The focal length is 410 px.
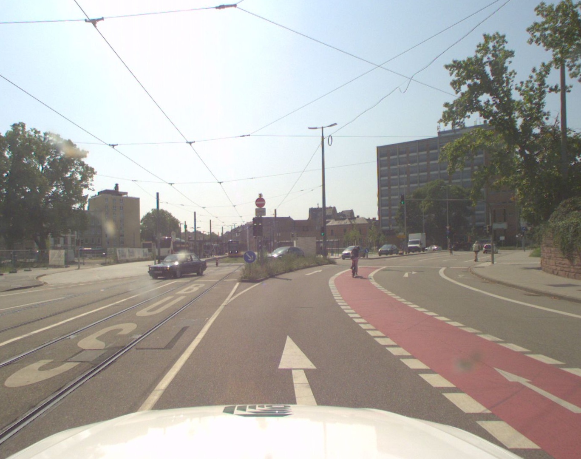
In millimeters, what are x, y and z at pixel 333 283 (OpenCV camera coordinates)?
(1740, 2315, 17952)

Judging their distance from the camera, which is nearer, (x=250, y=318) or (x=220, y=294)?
(x=250, y=318)

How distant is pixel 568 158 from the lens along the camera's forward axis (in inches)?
1030

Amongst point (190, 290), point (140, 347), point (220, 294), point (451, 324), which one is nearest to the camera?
point (140, 347)

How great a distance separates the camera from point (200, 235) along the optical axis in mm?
70336

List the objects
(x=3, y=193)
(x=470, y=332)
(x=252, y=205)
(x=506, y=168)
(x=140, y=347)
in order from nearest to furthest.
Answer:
(x=140, y=347) → (x=470, y=332) → (x=252, y=205) → (x=506, y=168) → (x=3, y=193)

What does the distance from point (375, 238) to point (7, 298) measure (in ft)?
231

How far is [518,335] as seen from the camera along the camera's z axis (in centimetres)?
741

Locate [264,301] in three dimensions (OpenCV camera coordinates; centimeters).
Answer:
(-82, 207, 1172)

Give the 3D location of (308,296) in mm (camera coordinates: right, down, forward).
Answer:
(482, 2128, 13180)

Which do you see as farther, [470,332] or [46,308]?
[46,308]

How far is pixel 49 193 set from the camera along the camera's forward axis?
54.9m

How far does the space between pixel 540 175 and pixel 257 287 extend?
20.6m

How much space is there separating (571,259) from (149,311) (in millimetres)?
17976

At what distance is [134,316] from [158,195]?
33520 millimetres

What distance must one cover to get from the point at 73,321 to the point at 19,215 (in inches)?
2275

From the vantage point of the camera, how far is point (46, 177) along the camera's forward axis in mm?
59372

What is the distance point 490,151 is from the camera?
100ft

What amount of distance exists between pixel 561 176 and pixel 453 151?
7.41 m

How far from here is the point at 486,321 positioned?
8851mm

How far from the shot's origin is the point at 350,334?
7245 millimetres

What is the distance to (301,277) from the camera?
21299 millimetres

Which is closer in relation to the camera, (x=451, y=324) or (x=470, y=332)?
(x=470, y=332)
